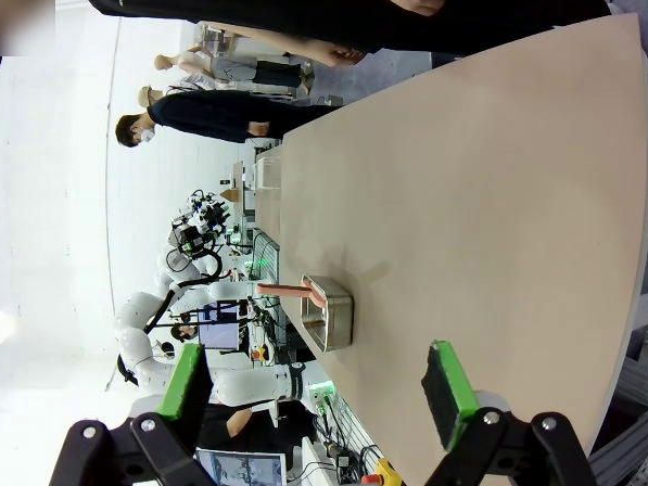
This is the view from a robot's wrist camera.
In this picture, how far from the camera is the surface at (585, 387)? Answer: about 25.7 centimetres
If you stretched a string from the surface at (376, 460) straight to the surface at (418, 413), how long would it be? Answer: about 57.0 centimetres
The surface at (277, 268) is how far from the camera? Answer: about 226.7 centimetres
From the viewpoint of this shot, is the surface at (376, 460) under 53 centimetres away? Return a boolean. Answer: false
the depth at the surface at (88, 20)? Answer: about 386.3 centimetres
